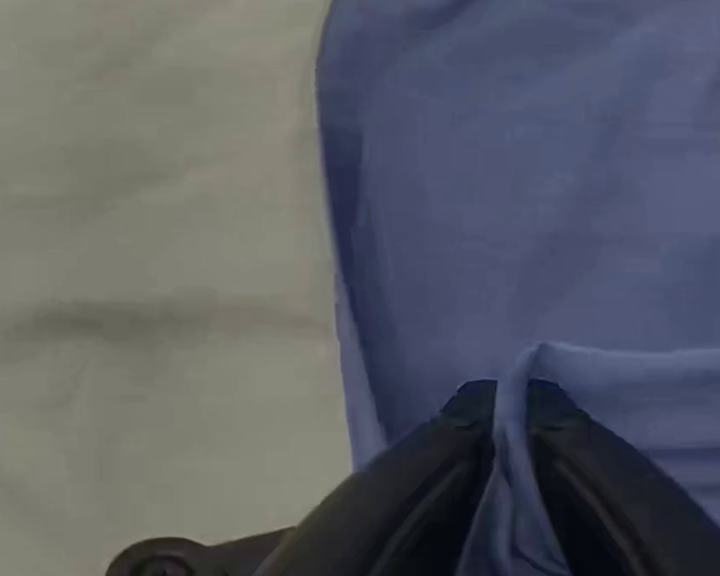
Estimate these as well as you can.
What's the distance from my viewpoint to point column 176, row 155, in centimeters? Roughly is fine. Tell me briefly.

Point column 176, row 155 sits about 20 cm away.

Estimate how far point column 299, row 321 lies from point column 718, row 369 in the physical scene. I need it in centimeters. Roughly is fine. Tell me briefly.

Around 15 cm, point to point.

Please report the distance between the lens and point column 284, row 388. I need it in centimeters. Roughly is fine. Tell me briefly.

Roughly 17 cm from the viewpoint.

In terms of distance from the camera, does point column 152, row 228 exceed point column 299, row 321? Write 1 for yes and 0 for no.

1

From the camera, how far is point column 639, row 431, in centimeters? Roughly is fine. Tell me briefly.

Maybe 15 cm.

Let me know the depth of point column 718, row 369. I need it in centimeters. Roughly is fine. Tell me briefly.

Estimated at 13 cm.

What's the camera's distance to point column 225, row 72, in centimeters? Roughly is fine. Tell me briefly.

It's roughly 20 cm from the lens.

